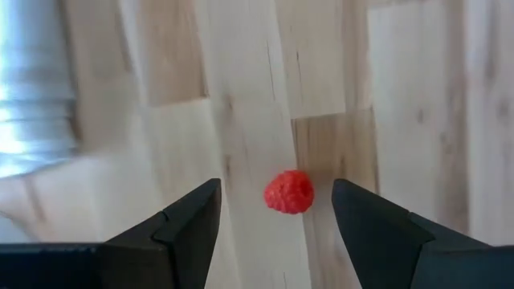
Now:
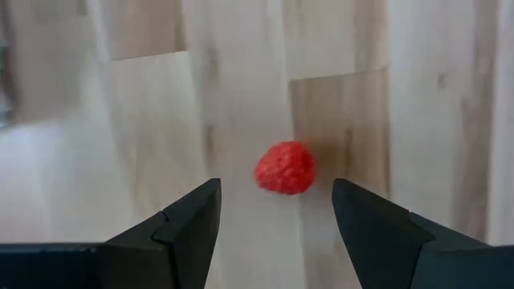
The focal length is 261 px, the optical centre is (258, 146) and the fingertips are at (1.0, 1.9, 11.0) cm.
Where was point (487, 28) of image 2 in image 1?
[456, 72]
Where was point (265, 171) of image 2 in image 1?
[272, 195]
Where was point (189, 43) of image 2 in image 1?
[210, 91]
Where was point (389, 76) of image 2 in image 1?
[374, 114]
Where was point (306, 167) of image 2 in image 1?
[305, 192]
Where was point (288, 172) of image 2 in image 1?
[288, 198]
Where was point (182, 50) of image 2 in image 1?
[204, 97]
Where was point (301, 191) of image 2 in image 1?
[303, 211]
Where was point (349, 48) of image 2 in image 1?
[340, 92]
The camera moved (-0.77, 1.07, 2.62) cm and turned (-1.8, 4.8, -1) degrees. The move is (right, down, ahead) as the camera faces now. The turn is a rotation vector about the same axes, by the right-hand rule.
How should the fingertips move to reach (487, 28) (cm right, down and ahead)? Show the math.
Match in image 1: (456, 72)
Lens distortion: small
Without the rotation = (456, 72) rotated by (1.8, -4.8, 1) degrees = (426, 71)
Shift in x = 426 - 487 = -61 px
Pixels from centre = 426 - 258 = 168 px
Depth = (focal length * move right - pixels from centre * move ahead) / shift = (261 * (-0.77) - 168 * 2.62) / (-61) = (-200.97 - 440.16) / (-61) = -641.13 / (-61) = 10.5 cm
Right of the camera = (x - centre x) * depth / focal length = (487 - 258) * 10.5 / 261 = 9.2 cm
Down from the camera = (y - centre y) * depth / focal length = (28 - 146) * 10.5 / 261 = -4.7 cm
Offset = (right, down, depth) - fingertips = (9.2, -4.7, 10.5) - (1.0, 1.9, 11.0) = (8.2, -6.6, -0.5) cm
Would the fingertips close on that exact spot? no
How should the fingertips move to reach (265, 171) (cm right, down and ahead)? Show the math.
Match in image 1: (272, 195)
Lens distortion: small
Without the rotation = (272, 195) rotated by (1.8, -4.8, 1) degrees = (249, 187)
Shift in x = 249 - 265 = -16 px
Pixels from centre = 249 - 258 = -9 px
Depth = (focal length * move right - pixels from centre * move ahead) / shift = (261 * (-0.77) - (-9) * 2.62) / (-16) = (-200.97 - (-23.58)) / (-16) = -177.39 / (-16) = 11.1 cm
Right of the camera = (x - centre x) * depth / focal length = (265 - 258) * 11.1 / 261 = 0.3 cm
Down from the camera = (y - centre y) * depth / focal length = (171 - 146) * 11.1 / 261 = 1.1 cm
Offset = (right, down, depth) - fingertips = (0.3, 1.1, 11.1) - (1.0, 1.9, 11.0) = (-0.7, -0.8, 0.1) cm
Would the fingertips close on that exact spot? yes
